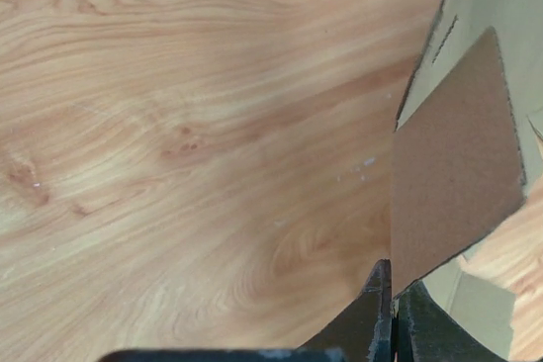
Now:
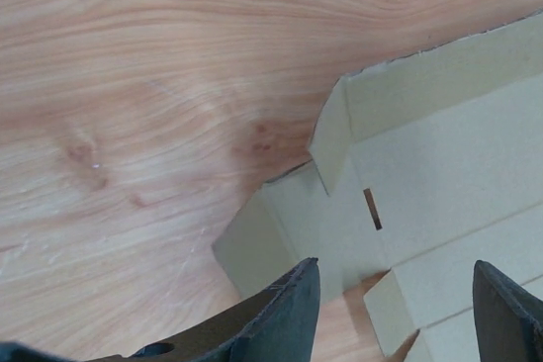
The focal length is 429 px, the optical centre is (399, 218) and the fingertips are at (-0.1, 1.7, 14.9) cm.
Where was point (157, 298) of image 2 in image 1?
[111, 297]
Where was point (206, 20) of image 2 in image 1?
[119, 45]
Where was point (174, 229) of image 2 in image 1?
[118, 232]
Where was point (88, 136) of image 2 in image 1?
[26, 159]
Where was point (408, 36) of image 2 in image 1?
[307, 33]
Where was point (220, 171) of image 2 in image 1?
[154, 174]
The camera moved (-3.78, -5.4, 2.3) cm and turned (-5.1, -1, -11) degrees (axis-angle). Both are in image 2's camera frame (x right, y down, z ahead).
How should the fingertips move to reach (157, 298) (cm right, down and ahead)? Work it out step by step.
Match in image 1: (111, 297)
Lens distortion: small
Corrected for the turn = (111, 297) rotated by (5.1, 1, 11) degrees = (118, 203)
Parallax in y = 203 - 298 = -95 px
Pixels from centre = 203 - 218 = -15 px
Depth = (focal length * move down - pixels from centre * move ahead) / parallax = (429 * (-5.4) - (-15) * 2.3) / (-95) = (-2316.6 - (-34.5)) / (-95) = -2282.1 / (-95) = 24.0 cm
Right of the camera = (x - centre x) * depth / focal length = (157 - 399) * 24.0 / 429 = -13.5 cm
Down from the camera = (y - centre y) * depth / focal length = (298 - 218) * 24.0 / 429 = 4.5 cm
Offset = (right, down, depth) - fingertips = (-13.5, 4.5, 24.0) - (-0.1, 1.7, 14.9) = (-13.4, 2.8, 9.1) cm
Between the fingers? no
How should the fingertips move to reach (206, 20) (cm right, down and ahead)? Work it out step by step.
Match in image 1: (119, 45)
Lens distortion: small
Corrected for the turn = (119, 45) rotated by (5.1, 1, 11) degrees = (160, -51)
Parallax in y = -51 - 20 = -71 px
Pixels from centre = -51 - 218 = -269 px
Depth = (focal length * move down - pixels from centre * move ahead) / parallax = (429 * (-5.4) - (-269) * 2.3) / (-71) = (-2316.6 - (-618.7)) / (-71) = -1697.9 / (-71) = 23.9 cm
Right of the camera ~ -10.9 cm
Down from the camera ~ -11.2 cm
Offset = (right, down, depth) - fingertips = (-10.9, -11.2, 23.9) - (-0.1, 1.7, 14.9) = (-10.8, -12.9, 9.0) cm
Between the fingers? no
